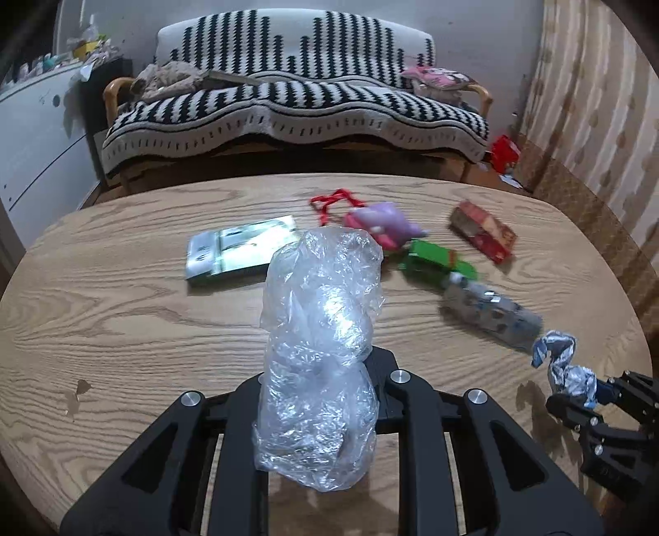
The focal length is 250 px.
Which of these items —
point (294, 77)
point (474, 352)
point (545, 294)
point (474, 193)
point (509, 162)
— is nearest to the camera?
point (474, 352)

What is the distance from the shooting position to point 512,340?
0.588ft

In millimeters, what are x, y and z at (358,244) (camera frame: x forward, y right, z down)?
(129, 14, -11)

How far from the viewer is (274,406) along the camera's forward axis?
6.8 cm

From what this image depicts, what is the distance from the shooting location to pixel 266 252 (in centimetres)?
21.0

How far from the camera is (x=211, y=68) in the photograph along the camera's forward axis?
2.817 ft

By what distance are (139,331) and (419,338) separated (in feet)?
0.74

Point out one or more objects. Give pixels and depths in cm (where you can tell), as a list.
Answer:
- looped red cord (334, 204)
- sofa (288, 103): 70.3 cm
- soft purple-and-pink plush toy (383, 225): 21.5 cm
- crumpled clear plastic bag (321, 346)
- red box (482, 231): 25.6 cm
- shiny rectangular packet (239, 252): 20.7 cm

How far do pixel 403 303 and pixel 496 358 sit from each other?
10.0cm

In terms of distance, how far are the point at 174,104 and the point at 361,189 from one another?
80.0 cm

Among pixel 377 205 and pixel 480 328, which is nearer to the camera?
pixel 480 328

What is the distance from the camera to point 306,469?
0.05 metres

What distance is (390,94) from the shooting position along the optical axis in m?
0.82

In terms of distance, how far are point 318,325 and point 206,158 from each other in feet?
2.87

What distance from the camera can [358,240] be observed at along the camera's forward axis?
0.429 ft

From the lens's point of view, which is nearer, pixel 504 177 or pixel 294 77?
pixel 294 77

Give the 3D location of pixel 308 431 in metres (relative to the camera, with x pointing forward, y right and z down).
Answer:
(0.063, -0.007, 0.048)

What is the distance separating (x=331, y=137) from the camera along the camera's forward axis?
2.646ft
